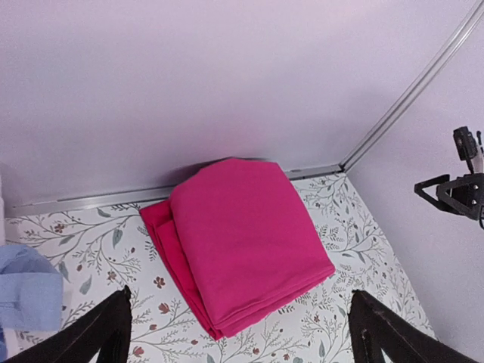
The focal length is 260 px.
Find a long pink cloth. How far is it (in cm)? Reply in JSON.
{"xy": [234, 236], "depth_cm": 38.4}
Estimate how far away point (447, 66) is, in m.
0.486
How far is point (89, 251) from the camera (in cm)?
32.3
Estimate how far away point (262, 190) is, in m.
0.457
